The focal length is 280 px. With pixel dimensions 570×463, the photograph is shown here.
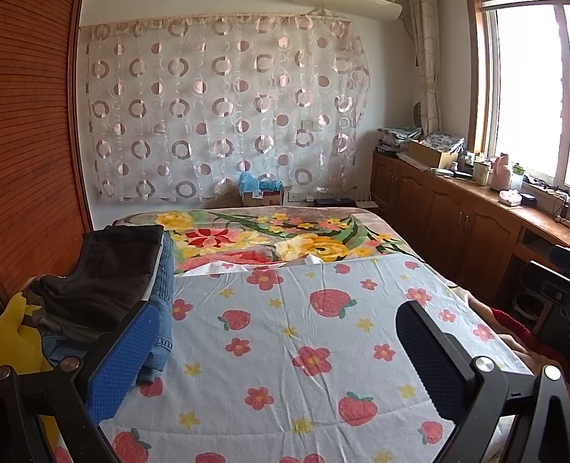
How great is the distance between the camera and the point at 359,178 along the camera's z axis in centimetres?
221.1

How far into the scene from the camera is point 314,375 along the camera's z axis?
327 millimetres

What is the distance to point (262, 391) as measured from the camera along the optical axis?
30.1 cm

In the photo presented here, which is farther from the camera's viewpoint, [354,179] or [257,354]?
[354,179]

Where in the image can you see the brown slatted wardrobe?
[8, 147]

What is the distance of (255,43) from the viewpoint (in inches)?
65.01

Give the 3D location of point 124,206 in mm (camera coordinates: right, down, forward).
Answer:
(-1222, -184, 1923)

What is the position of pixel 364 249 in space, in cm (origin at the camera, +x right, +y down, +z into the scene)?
(33.3, 7.6, 116.0)

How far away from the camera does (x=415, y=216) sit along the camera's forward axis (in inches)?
69.16

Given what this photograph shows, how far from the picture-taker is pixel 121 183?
1.85 meters

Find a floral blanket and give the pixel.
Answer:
(274, 239)

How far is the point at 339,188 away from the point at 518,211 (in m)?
1.39

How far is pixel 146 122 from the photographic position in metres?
1.72

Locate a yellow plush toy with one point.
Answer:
(13, 340)

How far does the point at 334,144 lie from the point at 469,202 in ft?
3.61

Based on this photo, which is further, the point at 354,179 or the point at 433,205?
the point at 354,179

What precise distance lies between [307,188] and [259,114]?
66.4 centimetres

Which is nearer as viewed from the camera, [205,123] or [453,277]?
[453,277]

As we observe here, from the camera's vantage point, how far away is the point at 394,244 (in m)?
1.19

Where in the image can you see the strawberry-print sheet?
[293,353]

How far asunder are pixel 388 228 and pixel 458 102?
114.8cm
